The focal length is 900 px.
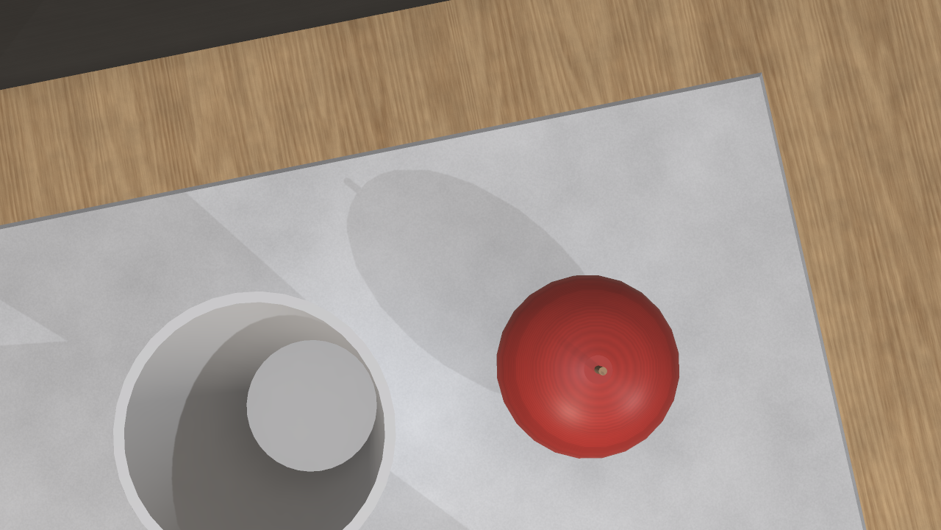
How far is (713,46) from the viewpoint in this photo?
118.7 centimetres

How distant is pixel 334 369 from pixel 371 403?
0.019 m

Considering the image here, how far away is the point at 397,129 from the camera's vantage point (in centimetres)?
118.1

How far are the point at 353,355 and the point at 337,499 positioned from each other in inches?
2.57

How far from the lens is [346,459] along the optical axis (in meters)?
0.332

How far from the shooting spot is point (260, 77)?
1186 millimetres

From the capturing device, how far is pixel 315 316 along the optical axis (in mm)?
249

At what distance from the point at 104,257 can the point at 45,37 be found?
2.740 feet

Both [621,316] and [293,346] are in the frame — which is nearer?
[621,316]

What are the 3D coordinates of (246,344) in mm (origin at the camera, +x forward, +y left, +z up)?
(304, 76, -27)

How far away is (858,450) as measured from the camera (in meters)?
1.150

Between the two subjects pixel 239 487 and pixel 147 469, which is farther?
pixel 239 487

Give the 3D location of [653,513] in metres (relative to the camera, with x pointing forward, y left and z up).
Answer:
(0.334, -0.068, -0.092)

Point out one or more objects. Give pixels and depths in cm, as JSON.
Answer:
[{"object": "cup", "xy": [254, 420], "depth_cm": 33.3}]

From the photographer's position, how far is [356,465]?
0.309m

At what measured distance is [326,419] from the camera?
0.333m

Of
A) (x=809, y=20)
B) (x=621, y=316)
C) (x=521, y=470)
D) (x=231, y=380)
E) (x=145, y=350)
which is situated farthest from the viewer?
(x=809, y=20)
